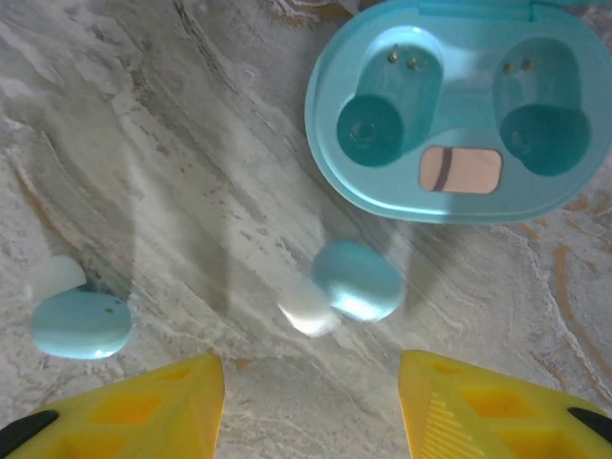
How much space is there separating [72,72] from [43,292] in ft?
0.165

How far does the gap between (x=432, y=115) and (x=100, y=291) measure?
8.8cm

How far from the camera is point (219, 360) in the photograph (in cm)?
9.2

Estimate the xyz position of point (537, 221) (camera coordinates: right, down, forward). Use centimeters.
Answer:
(5.7, -0.2, 9.2)

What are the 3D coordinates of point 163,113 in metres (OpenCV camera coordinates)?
(-0.033, -0.027, 0.086)

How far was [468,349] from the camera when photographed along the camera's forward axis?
99 millimetres

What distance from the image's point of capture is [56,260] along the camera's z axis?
3.48 inches

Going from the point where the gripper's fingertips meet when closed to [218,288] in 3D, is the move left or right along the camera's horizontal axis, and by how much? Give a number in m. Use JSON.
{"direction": "left", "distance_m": 0.024}

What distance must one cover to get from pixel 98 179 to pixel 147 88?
0.081 ft

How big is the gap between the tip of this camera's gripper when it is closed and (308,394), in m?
0.012

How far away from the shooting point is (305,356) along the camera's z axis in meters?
0.099

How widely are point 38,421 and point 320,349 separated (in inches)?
2.39

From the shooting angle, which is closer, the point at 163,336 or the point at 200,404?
the point at 200,404

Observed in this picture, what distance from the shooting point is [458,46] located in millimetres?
67

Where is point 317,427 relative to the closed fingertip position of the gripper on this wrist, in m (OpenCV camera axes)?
(0.002, 0.020, 0.010)

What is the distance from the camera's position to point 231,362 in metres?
0.099

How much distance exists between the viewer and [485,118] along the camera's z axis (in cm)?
6.9

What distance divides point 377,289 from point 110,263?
0.216 ft

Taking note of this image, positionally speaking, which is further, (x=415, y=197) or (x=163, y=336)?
(x=163, y=336)

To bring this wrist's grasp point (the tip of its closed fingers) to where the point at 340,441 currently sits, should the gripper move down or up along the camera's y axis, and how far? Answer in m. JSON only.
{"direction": "down", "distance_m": 0.024}

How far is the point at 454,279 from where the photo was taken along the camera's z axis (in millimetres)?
95

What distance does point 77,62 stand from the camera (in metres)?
0.083

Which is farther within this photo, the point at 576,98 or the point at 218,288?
the point at 218,288

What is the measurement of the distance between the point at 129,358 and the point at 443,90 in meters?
0.099

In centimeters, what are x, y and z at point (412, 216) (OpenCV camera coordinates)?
(2.1, -0.3, 7.3)
